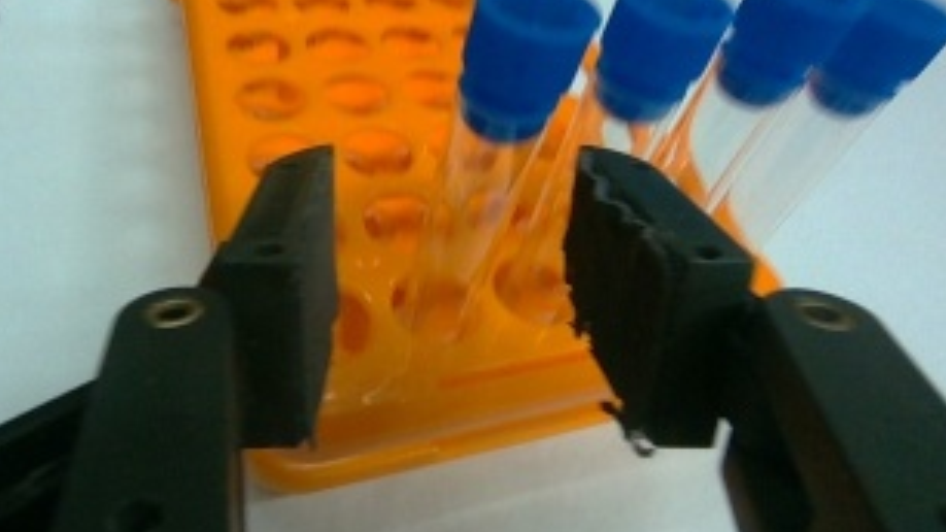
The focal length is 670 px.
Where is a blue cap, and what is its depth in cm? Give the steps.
Pixel: (536, 20)
Edges: (468, 35), (570, 81)
Size in the image = sqrt((570 - 468)^2 + (81 - 35)^2) = 112 px
Physical size ≈ 1.4 cm
Depth = focal length * physical size / size in the image = 670 * 1.4 / 112 = 8.4 cm
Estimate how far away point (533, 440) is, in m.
0.165
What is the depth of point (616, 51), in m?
0.098
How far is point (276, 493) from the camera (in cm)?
15.0
